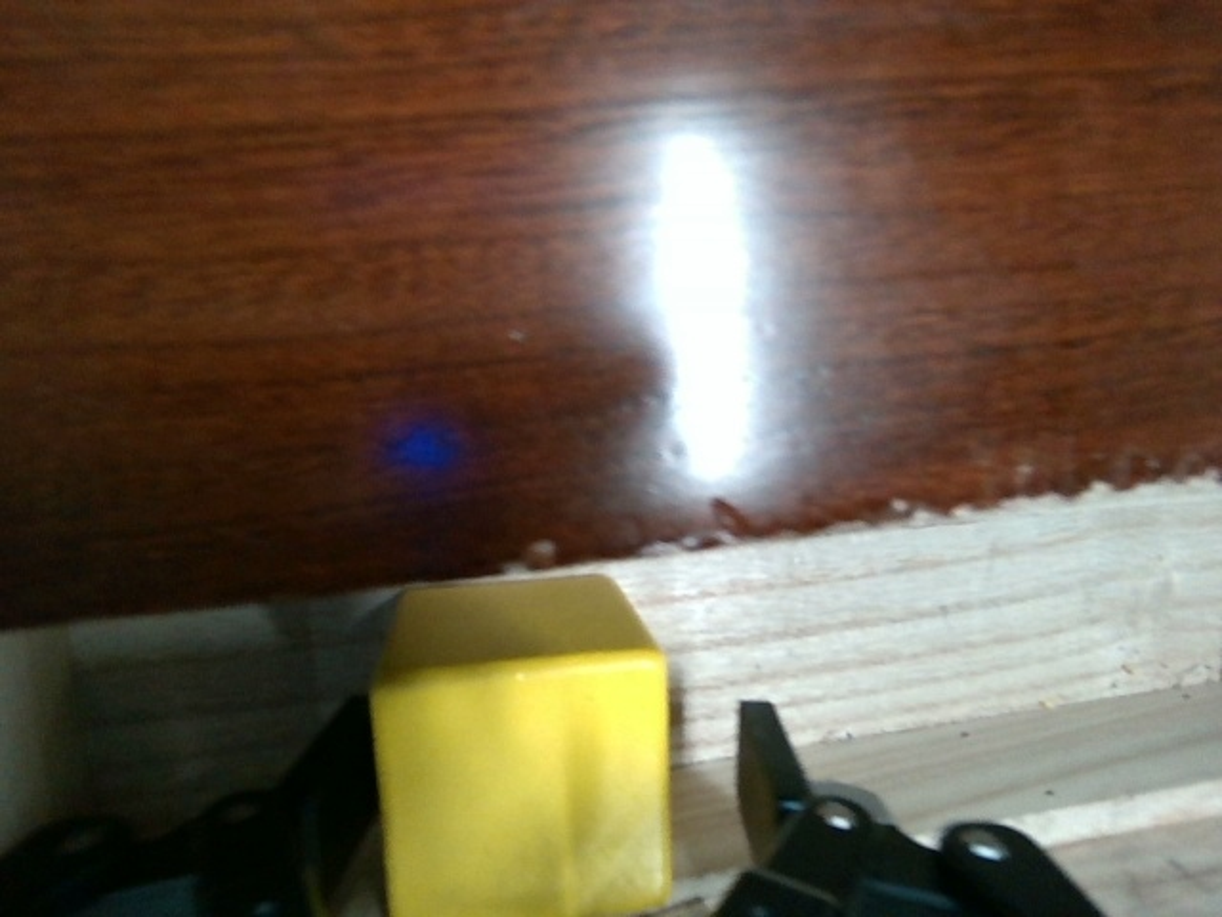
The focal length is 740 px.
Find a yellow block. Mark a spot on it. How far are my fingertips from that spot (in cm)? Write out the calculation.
Where the fingertips would meet: pixel (567, 730), depth ≈ 16.4 cm
Yellow block: pixel (524, 763), depth ≈ 10.9 cm
Forward = object depth - fingertip depth = 10.9 - 16.4 = -5.5 cm
Right of the fingertips ≈ -0.3 cm
Down from the fingertips ≈ -1.5 cm
Total distance = sqrt(forward^2 + right^2 + down^2) = sqrt((-5.5)^2 + (-0.3)^2 + (-1.5)^2) = 5.7 cm
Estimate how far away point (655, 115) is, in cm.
7.9
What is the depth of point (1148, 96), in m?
0.089
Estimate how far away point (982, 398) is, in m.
0.089
